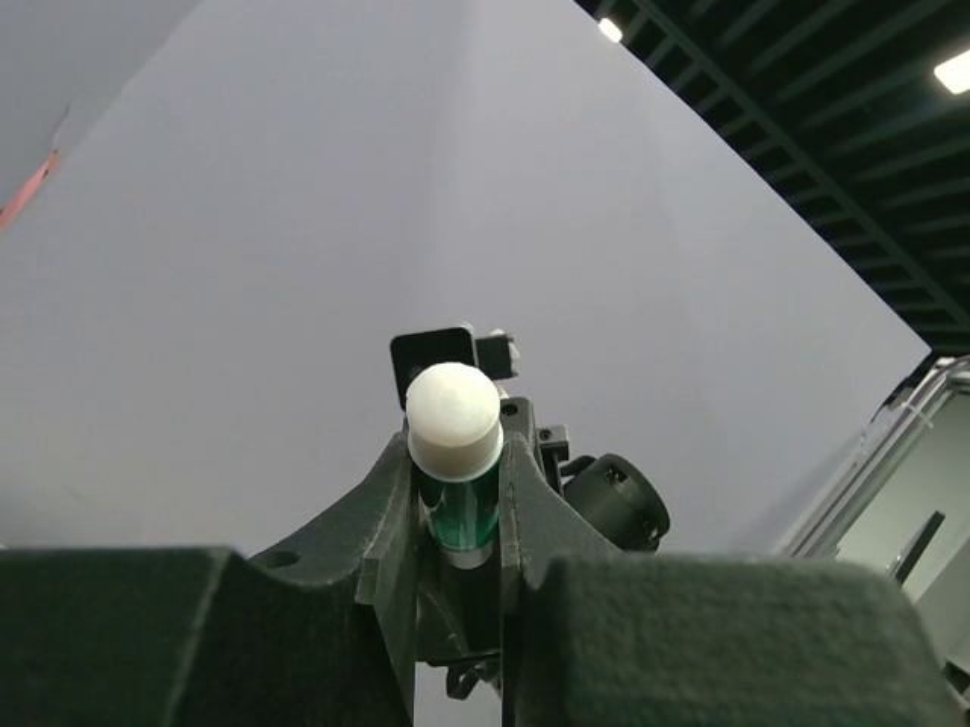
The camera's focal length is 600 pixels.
### Give the depth of the small white cap near 452,400 relative to the camera. [cm] Round it. Return JSON.
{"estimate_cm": 11}

### Could you tell me whether the small white cap near 452,400 would fit into a gap 4 cm wide? Return JSON.
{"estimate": true}

